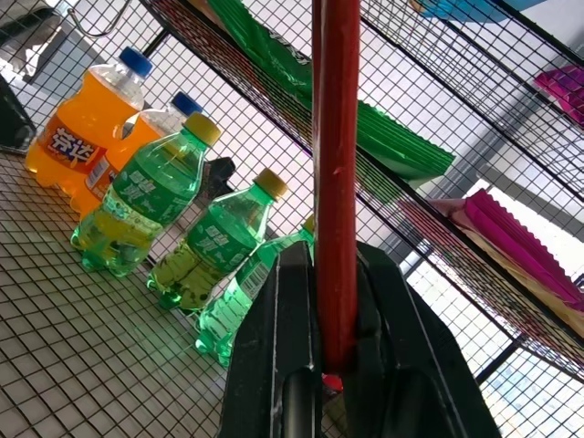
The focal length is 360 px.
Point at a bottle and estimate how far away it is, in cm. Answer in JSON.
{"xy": [157, 184], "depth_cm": 28.7}
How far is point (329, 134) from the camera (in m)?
0.060
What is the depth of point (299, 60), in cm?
18.4
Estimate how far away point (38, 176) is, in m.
0.350
